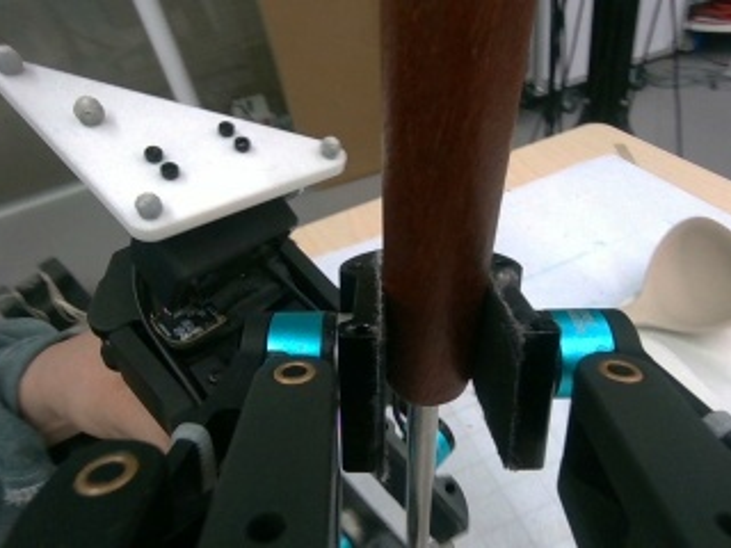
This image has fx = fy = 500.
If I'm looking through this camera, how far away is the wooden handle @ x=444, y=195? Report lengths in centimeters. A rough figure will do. around 7 centimetres
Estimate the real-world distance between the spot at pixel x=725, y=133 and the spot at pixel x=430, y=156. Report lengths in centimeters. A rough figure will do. around 214 centimetres
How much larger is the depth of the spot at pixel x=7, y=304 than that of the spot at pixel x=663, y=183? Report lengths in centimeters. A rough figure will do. around 95 centimetres
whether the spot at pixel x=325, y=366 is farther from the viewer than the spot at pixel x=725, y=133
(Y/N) N
